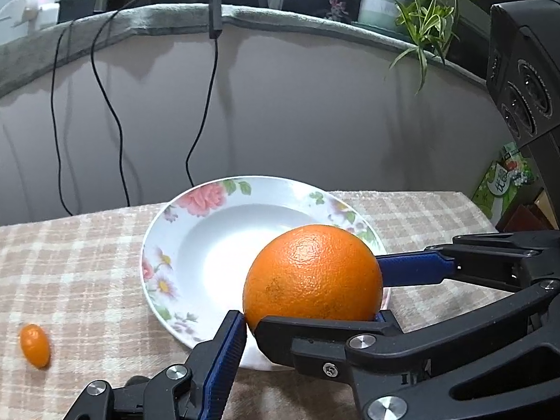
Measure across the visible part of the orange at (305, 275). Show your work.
True size: about 5.8 cm
Endpoints: (245, 280), (379, 269)
Size in the image = sqrt((379 - 245)^2 + (280 - 269)^2) = 134 px
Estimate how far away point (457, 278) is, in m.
0.137
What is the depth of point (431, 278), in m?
0.143
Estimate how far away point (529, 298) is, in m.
0.060
